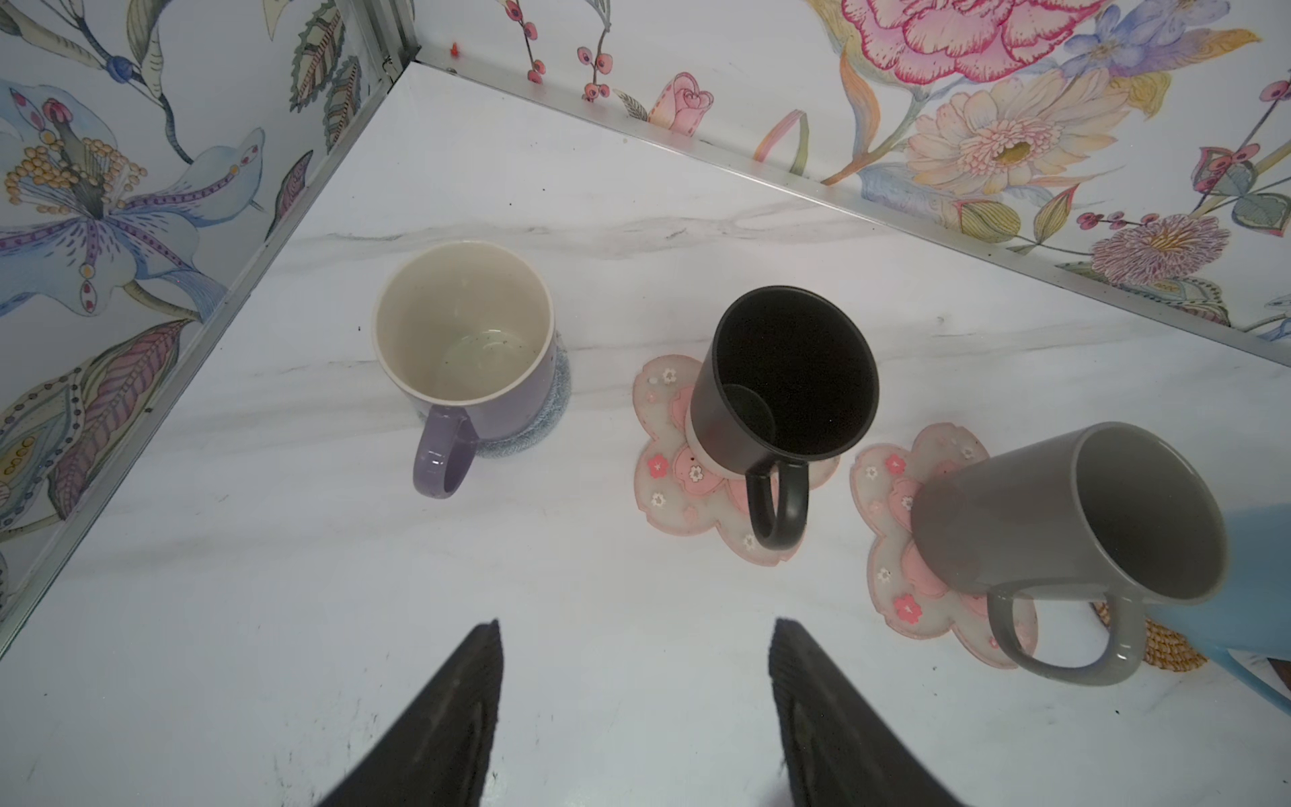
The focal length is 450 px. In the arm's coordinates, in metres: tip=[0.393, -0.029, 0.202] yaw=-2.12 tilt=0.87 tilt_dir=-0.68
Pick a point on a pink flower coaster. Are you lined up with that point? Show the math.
Pink flower coaster: at (664, 454)
Where the gripper would land if lowered straight down: (591, 615)
Offset right in the image ≈ 0.046 m
Offset up in the image ≈ 0.093 m
Image right, in the arm's axes = (cos(yaw), sin(yaw)) = (cos(-2.12), sin(-2.12)) = (-0.522, -0.853)
Image up, in the arm's axes = (-sin(yaw), cos(yaw)) = (0.853, -0.522)
Move = offset right · image right + offset up · image up = 0.046 · (-0.522, -0.853) + 0.093 · (0.853, -0.522) = (0.055, -0.088) m
New position = tip + move = (0.393, -0.029) + (0.055, -0.088) = (0.448, -0.117) m
Length of the move = √(0.055² + (-0.088)²) = 0.104 m
Lined up (within 0.02 m)? 0.104 ≥ 0.02, so no
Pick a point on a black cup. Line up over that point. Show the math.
Black cup: at (789, 377)
Where the gripper would land if lowered straight down: (591, 615)
Offset right in the image ≈ 0.117 m
Offset up in the image ≈ 0.128 m
Image right, in the arm's axes = (cos(yaw), sin(yaw)) = (cos(-2.12), sin(-2.12)) = (-0.522, -0.853)
Image up, in the arm's axes = (-sin(yaw), cos(yaw)) = (0.853, -0.522)
Move = offset right · image right + offset up · image up = 0.117 · (-0.522, -0.853) + 0.128 · (0.853, -0.522) = (0.048, -0.167) m
New position = tip + move = (0.393, -0.029) + (0.048, -0.167) = (0.441, -0.196) m
Length of the move = √(0.048² + (-0.167)²) = 0.174 m
Lined up to begin with (within 0.02 m)? 0.174 ≥ 0.02, so no
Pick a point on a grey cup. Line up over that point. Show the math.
Grey cup: at (1070, 516)
Where the gripper would land if lowered straight down: (591, 615)
Offset right in the image ≈ 0.216 m
Offset up in the image ≈ 0.040 m
Image right, in the arm's axes = (cos(yaw), sin(yaw)) = (cos(-2.12), sin(-2.12)) = (-0.522, -0.853)
Image up, in the arm's axes = (-sin(yaw), cos(yaw)) = (0.853, -0.522)
Move = offset right · image right + offset up · image up = 0.216 · (-0.522, -0.853) + 0.040 · (0.853, -0.522) = (-0.079, -0.205) m
New position = tip + move = (0.393, -0.029) + (-0.079, -0.205) = (0.314, -0.234) m
Length of the move = √((-0.079)² + (-0.205)²) = 0.220 m
Lined up to begin with (within 0.02 m)? 0.220 ≥ 0.02, so no
